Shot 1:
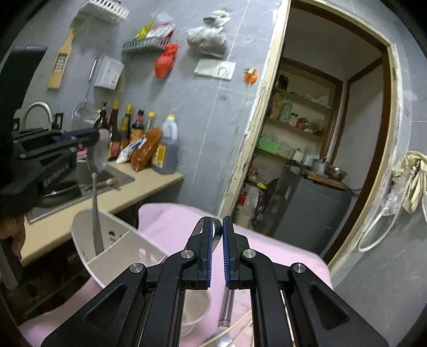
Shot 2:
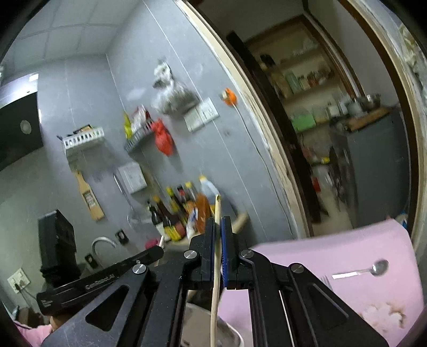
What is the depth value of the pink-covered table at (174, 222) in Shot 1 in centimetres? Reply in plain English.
That's 36.6 centimeters.
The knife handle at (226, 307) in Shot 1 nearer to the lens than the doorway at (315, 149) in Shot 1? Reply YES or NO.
YES
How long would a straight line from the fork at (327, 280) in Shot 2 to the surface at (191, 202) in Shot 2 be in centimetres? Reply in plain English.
Roughly 73.4 centimeters.
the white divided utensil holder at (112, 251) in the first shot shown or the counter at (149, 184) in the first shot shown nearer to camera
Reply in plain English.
The white divided utensil holder sits closer.
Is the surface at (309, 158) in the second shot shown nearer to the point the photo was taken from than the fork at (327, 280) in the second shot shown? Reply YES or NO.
NO
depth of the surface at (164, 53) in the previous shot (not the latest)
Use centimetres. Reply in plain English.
That's 57.0 centimeters.
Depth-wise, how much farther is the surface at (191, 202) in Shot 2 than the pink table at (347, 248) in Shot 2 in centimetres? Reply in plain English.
It's 59.7 centimeters farther away.
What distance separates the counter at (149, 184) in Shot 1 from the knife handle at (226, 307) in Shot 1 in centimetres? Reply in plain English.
Close to 47.1 centimeters.
